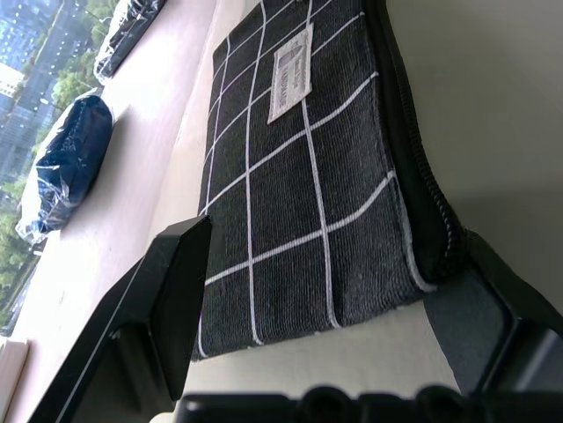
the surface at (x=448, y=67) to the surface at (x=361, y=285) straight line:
79 millimetres.
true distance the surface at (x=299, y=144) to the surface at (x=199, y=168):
101 millimetres.
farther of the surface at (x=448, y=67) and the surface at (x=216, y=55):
The surface at (x=216, y=55).
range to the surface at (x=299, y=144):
132 millimetres.
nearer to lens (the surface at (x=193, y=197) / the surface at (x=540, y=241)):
The surface at (x=540, y=241).
